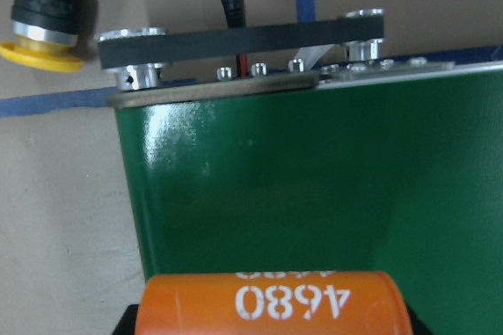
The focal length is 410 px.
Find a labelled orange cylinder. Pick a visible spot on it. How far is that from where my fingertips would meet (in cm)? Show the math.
Where the fingertips would meet: pixel (261, 312), depth ≈ 16.0 cm
Labelled orange cylinder: pixel (293, 323), depth ≈ 11.5 cm
Forward = object depth − fingertip depth = 11.5 − 16.0 = -4.5 cm
Right of the fingertips ≈ 0.5 cm
Down from the fingertips ≈ -1.3 cm
Total distance = √(forward² + right² + down²) = √((-4.5)² + 0.5² + (-1.3)²) = 4.7 cm
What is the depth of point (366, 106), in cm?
15.9
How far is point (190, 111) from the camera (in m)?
0.154
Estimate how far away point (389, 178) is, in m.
0.168
